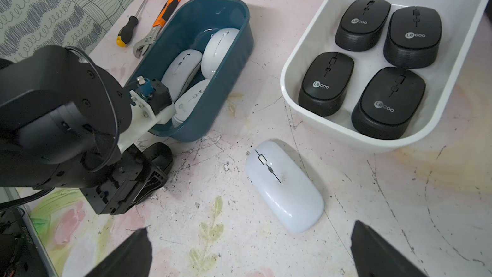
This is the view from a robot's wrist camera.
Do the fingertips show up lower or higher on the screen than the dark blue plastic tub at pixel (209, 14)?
Lower
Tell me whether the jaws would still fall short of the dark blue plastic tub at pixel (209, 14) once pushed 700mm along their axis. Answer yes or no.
No
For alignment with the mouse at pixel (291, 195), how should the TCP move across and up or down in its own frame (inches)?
Right: 1.9in and down: 3.8in
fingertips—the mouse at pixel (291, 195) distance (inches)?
About 6.3in
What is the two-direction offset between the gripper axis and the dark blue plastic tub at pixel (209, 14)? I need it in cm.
Left: 8.0cm and up: 7.1cm
